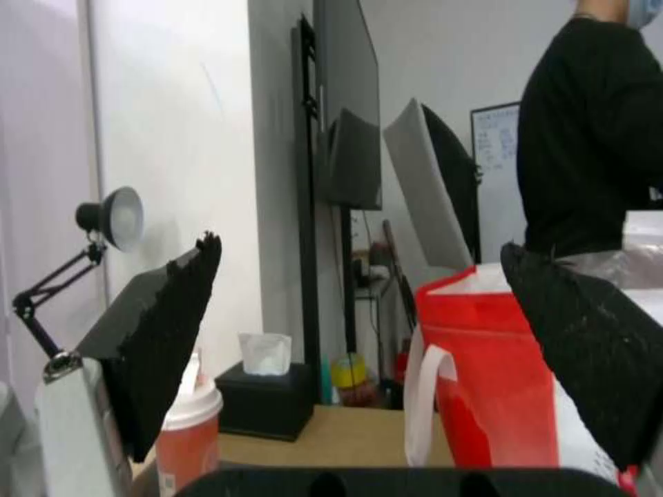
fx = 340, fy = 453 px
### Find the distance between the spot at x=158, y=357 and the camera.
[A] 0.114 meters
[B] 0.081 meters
[B] 0.081 meters

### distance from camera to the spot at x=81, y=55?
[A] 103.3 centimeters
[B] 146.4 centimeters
[A] 103.3 centimeters

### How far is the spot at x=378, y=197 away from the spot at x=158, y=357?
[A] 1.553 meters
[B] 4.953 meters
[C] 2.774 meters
[A] 1.553 meters

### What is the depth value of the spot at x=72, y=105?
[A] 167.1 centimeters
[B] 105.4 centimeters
[B] 105.4 centimeters

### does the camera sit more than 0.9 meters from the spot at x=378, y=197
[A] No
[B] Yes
[B] Yes

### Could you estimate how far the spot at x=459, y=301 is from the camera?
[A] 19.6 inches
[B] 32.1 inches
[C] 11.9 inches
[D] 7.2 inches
[C] 11.9 inches

